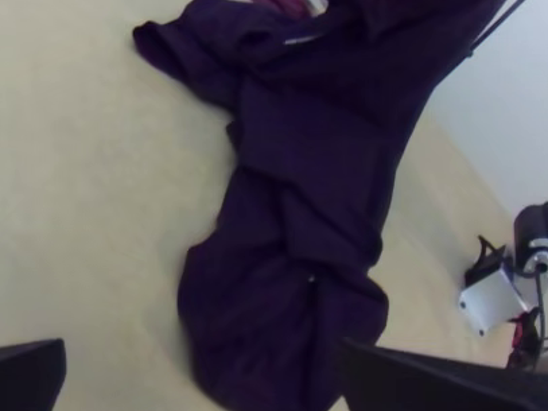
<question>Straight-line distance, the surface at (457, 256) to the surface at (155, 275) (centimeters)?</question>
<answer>37.5 cm</answer>
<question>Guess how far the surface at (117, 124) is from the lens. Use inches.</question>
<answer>12.9 in</answer>
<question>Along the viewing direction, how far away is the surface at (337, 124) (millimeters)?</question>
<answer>391 mm</answer>
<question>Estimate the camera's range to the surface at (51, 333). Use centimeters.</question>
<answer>21.9 cm</answer>
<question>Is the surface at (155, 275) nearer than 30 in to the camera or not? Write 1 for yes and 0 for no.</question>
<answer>1</answer>
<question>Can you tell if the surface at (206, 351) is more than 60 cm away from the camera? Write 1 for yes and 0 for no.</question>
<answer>0</answer>
